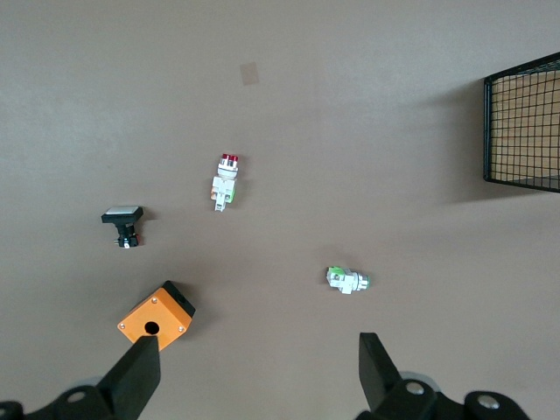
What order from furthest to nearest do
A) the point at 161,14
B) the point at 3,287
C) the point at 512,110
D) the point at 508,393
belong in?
the point at 508,393, the point at 3,287, the point at 512,110, the point at 161,14

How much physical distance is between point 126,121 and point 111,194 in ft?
0.374

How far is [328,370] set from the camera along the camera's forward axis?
0.594m

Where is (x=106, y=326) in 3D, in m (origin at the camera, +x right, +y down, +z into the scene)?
(-0.295, 0.189, 0.564)

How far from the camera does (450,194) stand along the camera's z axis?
536 mm

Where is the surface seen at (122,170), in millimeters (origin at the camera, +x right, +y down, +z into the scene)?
(-242, -66, 511)

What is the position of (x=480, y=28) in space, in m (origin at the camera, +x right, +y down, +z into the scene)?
(0.287, -0.268, 0.487)

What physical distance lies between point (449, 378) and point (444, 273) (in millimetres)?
204

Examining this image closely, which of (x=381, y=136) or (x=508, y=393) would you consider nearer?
(x=381, y=136)

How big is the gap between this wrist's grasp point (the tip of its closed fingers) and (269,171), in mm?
377

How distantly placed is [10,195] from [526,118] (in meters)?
0.791

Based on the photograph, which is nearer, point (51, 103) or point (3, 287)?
point (51, 103)

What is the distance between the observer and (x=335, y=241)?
0.545 metres

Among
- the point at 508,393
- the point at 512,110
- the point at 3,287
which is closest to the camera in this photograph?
the point at 512,110

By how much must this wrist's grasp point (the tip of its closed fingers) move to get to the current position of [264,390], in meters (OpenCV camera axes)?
(-0.022, 0.252, 0.435)

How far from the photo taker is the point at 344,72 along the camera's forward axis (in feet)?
1.616

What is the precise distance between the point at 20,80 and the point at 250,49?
331 millimetres

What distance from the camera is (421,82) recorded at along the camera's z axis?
19.66 inches

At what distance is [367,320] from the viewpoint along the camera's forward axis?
0.576 metres

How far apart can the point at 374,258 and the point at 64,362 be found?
555 mm

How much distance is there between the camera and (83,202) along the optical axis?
0.519 m

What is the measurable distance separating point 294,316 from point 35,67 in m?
0.539

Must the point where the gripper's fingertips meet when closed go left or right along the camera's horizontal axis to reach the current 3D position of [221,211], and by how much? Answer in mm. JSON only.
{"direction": "left", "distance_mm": 84}

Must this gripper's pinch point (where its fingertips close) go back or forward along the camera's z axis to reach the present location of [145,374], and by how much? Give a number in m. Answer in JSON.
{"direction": "back", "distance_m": 0.029}

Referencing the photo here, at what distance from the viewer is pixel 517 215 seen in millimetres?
546

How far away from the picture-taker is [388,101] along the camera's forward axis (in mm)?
503
